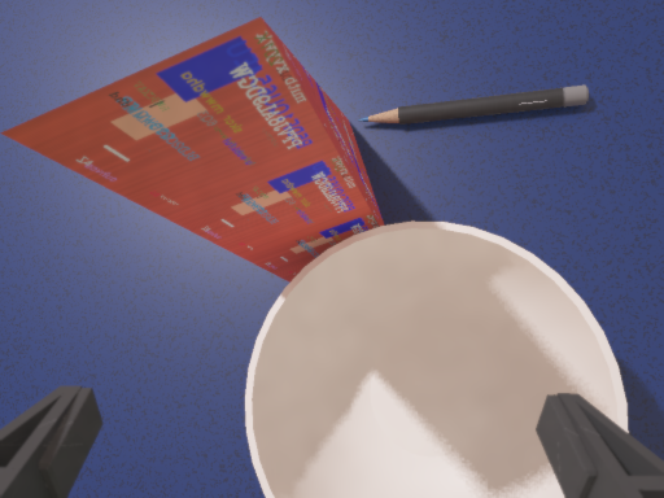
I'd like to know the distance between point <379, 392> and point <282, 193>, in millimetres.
124
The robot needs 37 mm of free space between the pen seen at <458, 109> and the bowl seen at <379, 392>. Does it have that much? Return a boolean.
true
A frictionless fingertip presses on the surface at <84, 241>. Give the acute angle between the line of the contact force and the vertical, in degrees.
0
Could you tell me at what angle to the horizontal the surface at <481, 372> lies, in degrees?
5
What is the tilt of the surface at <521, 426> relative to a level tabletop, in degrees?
39
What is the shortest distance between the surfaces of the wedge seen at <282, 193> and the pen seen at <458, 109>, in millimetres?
5
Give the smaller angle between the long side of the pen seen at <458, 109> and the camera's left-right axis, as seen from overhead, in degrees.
1
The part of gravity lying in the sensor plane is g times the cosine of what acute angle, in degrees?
70
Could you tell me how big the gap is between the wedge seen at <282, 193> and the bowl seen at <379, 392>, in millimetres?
4
